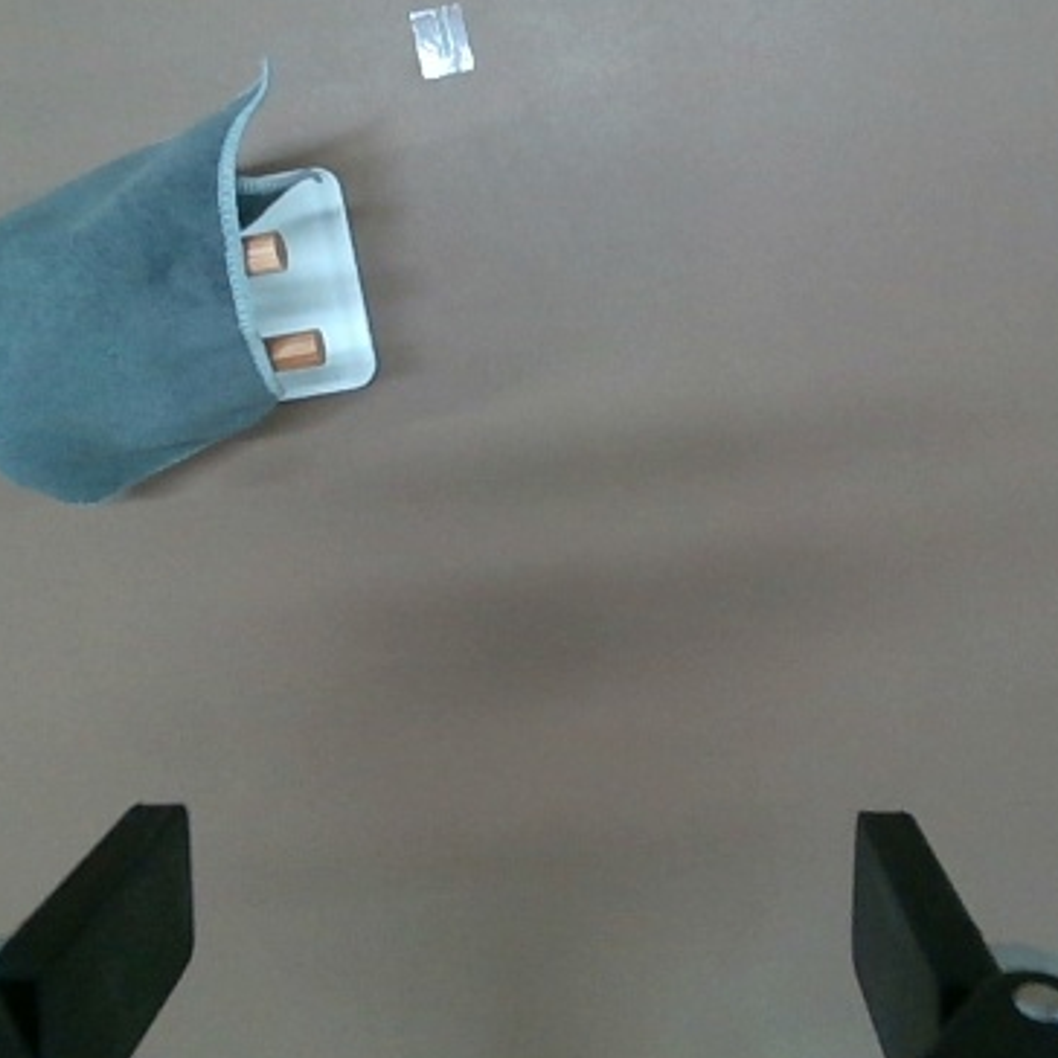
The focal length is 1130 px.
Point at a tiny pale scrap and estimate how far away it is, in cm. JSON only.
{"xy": [440, 39], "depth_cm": 52.5}
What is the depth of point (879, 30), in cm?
52.8
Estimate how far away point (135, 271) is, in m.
0.40
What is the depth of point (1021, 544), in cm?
56.9
